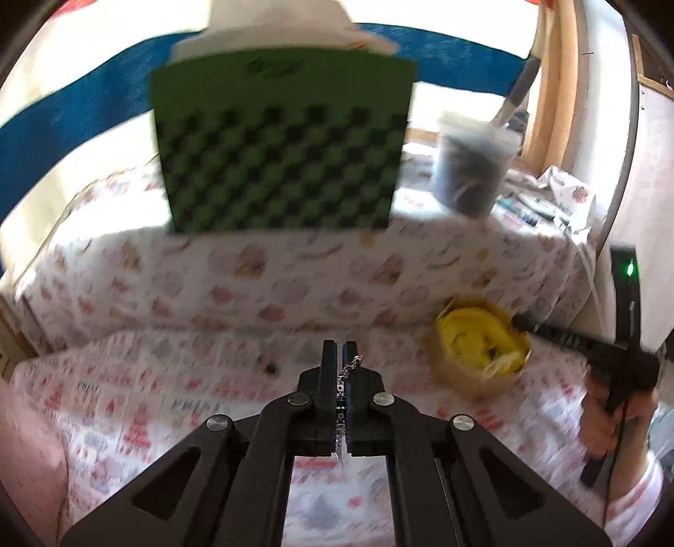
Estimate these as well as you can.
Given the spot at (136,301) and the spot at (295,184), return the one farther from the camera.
The spot at (136,301)
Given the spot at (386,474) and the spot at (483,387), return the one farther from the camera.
The spot at (483,387)
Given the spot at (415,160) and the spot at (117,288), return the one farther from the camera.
The spot at (415,160)
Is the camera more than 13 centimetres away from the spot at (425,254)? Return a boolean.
True
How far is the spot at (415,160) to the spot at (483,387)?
About 26.8 centimetres
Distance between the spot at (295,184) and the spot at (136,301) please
About 23.1 centimetres
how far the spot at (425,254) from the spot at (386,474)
About 20.8 centimetres
